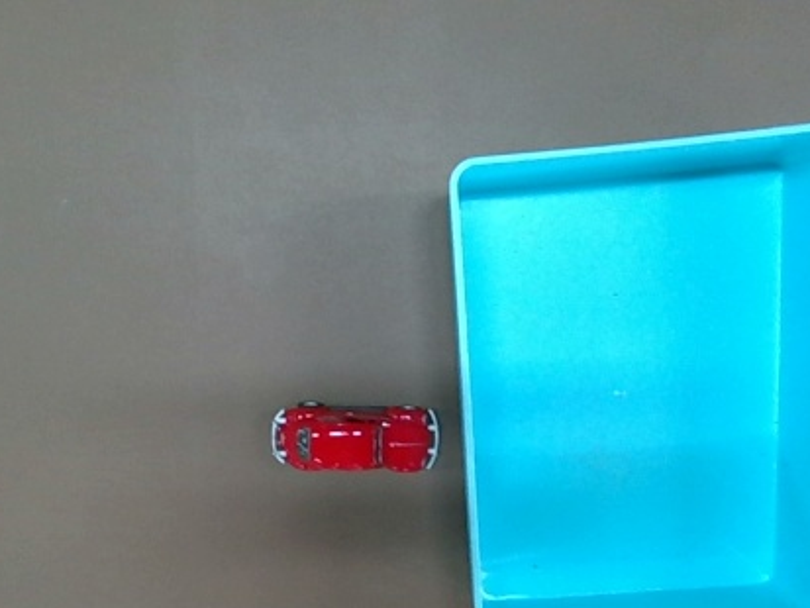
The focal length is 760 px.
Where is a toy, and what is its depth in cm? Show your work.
Location: (355, 438)
Opposite edges: (273, 436), (438, 439)
Span in the image = √((438 − 273)² + (439 − 436)²) = 165 px
Real span ≈ 11.4 cm
Depth = focal length × real span ÷ span in the image = 760 × 11.4 ÷ 165 = 52.5 cm
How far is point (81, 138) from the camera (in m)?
0.519
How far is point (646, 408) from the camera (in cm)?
53.2
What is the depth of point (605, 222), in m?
0.510
